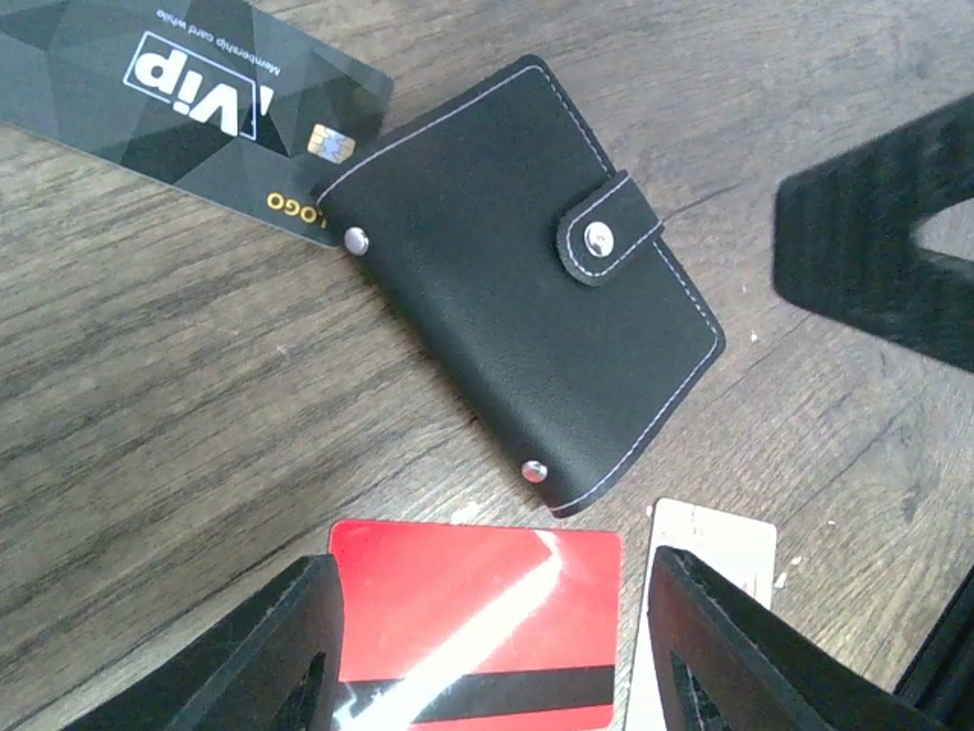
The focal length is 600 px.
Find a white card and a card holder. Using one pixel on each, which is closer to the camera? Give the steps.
White card: at (735, 544), depth ≈ 19.8 cm
Card holder: at (492, 217), depth ≈ 15.4 cm
Depths: 15.4 < 19.8
Closer to the camera: card holder
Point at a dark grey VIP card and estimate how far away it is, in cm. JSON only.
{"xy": [207, 98], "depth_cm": 14.4}
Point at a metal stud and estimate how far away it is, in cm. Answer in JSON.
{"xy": [600, 239], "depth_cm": 16.2}
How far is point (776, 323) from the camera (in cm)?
22.1
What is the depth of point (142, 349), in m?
0.131
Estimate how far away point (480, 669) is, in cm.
15.5
